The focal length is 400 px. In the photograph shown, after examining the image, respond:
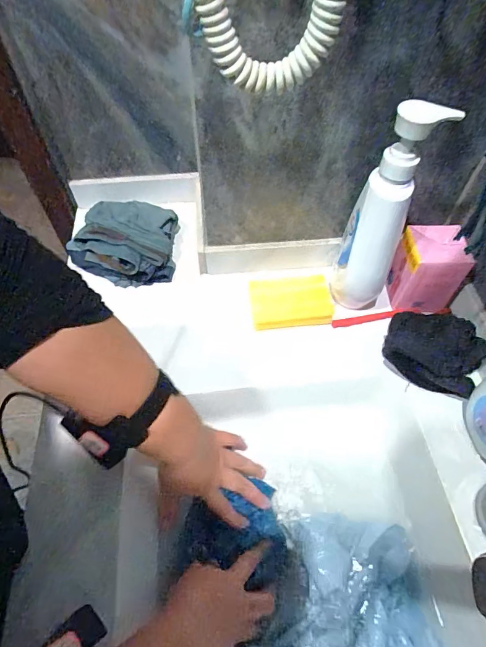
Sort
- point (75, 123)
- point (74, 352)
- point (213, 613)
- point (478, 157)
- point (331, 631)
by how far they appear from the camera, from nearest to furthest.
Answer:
point (74, 352)
point (213, 613)
point (331, 631)
point (478, 157)
point (75, 123)

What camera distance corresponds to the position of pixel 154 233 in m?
0.573

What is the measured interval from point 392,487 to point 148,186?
0.562 meters

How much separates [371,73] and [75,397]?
1.338 feet

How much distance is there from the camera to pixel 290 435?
0.525 meters

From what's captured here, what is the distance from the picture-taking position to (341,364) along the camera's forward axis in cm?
50.8

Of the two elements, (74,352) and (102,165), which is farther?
(102,165)

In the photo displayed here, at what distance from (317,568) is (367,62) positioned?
0.532 meters

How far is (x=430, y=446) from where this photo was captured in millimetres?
462

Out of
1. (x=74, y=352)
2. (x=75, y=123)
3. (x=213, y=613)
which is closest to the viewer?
(x=74, y=352)

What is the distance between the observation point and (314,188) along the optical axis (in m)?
0.508

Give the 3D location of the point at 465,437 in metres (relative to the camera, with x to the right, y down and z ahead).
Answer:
(0.259, 0.132, 0.459)

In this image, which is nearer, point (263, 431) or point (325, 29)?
point (325, 29)

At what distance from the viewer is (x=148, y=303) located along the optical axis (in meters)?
0.556

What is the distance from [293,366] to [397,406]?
0.136m

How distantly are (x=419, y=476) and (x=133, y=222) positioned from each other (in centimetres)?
49.6

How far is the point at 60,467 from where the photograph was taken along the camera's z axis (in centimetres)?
43.3

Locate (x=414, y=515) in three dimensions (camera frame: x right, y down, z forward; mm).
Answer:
(200, 224, 460)

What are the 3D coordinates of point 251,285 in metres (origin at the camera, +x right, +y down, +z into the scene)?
(0.012, -0.052, 0.550)

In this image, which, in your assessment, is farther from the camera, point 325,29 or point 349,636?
point 349,636

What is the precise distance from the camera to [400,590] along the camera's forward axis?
434 millimetres

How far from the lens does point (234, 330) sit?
20.78 inches

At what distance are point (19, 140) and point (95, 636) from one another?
59.8 centimetres
